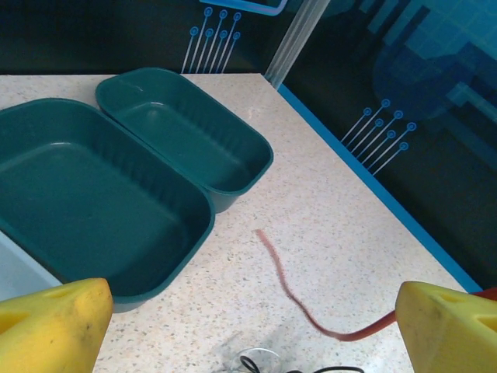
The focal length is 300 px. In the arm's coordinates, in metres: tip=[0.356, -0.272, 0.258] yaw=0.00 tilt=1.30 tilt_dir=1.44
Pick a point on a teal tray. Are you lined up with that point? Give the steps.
Teal tray: at (94, 205)
Where the gripper would land, going straight down: below the picture
Gap right in the picture ~ -0.095 m
Gap up in the picture ~ 0.190 m
Picture right, in the arm's axes = (cos(yaw), sin(yaw)) = (cos(0.00), sin(0.00)) = (1.000, 0.000)
Picture up, in the arm's axes = (-sin(yaw), cos(yaw)) = (0.000, 1.000)
Move = gap right * picture right + gap up * picture up = -0.095 * (1.000, 0.000) + 0.190 * (0.000, 1.000) = (-0.095, 0.190) m
New position = tip + move = (0.356, -0.272) + (-0.095, 0.190) = (0.261, -0.082) m
Distance to move = sqrt((-0.095)**2 + 0.190**2) = 0.212 m
Lined up (within 0.02 m)? 0.212 >= 0.02, so no
